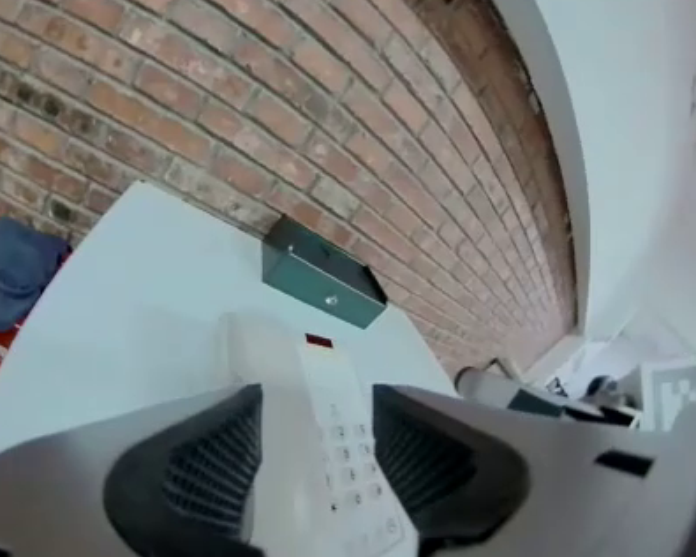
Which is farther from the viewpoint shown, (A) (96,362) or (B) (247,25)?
(B) (247,25)

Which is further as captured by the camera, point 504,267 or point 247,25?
point 504,267

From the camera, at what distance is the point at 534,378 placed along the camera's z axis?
2388mm

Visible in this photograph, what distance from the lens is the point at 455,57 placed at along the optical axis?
16.85 inches

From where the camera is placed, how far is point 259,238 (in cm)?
52.3

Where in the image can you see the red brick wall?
(113, 36)

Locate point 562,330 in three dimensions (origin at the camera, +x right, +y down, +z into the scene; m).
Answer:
(1.962, 0.501, 2.115)

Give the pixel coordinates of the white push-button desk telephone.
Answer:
(323, 459)

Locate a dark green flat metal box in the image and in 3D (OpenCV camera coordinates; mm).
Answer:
(319, 272), at (-46, -10, 433)

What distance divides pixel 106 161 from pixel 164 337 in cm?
35.4

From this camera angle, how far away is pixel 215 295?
32.0cm

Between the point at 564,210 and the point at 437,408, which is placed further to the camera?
the point at 564,210

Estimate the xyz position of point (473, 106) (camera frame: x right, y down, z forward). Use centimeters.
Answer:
(29.2, -38.2, 51.1)

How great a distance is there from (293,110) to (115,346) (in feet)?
1.402

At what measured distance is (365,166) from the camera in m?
0.514

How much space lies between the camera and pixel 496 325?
1.294 metres

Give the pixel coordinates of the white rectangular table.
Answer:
(131, 300)

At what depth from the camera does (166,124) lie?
1.085 ft

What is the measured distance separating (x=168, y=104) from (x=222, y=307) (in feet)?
1.098

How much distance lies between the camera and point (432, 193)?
620 millimetres

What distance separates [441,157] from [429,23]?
28.5 cm
